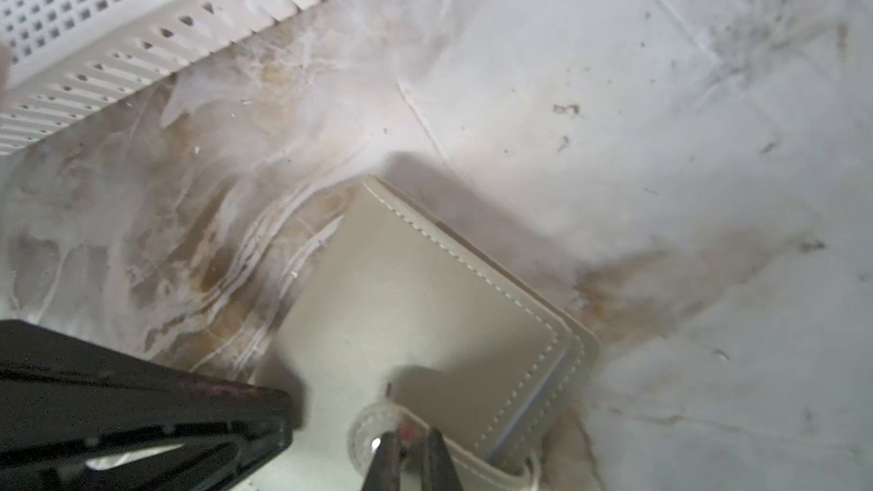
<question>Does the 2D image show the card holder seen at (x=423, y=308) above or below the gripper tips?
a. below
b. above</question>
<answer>b</answer>
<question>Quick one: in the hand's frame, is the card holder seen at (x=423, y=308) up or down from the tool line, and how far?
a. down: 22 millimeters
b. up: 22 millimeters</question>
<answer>b</answer>
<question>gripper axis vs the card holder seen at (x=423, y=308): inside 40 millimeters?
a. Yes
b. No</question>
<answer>a</answer>
